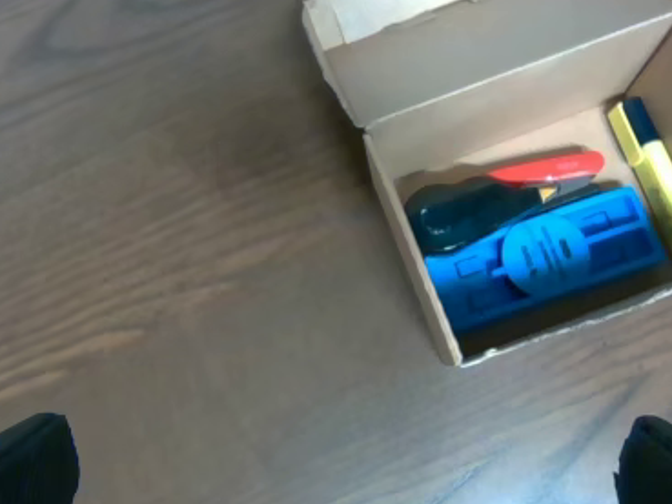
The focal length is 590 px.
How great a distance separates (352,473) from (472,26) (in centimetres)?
29.9

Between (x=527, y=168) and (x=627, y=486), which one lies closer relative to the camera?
(x=627, y=486)

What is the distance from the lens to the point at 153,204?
0.435m

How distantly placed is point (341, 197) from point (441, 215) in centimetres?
8.3

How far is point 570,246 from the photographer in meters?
0.367

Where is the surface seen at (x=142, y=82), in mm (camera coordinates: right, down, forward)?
(-150, -132, 457)

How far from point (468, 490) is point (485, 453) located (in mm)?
25

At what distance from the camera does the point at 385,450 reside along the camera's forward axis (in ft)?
1.258

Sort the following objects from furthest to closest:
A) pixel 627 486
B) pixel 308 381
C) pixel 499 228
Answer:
pixel 308 381, pixel 499 228, pixel 627 486

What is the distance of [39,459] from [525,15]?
36.7cm

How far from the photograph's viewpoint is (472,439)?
37.9 centimetres

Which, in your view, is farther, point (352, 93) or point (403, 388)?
point (403, 388)

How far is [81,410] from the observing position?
1.348 ft

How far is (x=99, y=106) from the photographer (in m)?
0.457

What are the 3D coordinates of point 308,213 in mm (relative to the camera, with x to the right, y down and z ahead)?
(-19, -27, 421)

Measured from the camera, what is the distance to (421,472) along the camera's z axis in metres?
0.378

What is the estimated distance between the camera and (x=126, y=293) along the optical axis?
424 mm

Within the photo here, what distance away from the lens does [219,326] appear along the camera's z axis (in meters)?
0.412

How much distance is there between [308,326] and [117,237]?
0.157 metres

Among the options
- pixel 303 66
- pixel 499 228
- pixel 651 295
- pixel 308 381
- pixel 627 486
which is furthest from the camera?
pixel 303 66

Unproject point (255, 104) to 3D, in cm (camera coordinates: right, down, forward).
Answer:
(-6.0, -11.1, 44.2)

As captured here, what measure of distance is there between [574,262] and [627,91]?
130 mm

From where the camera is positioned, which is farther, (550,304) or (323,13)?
(323,13)
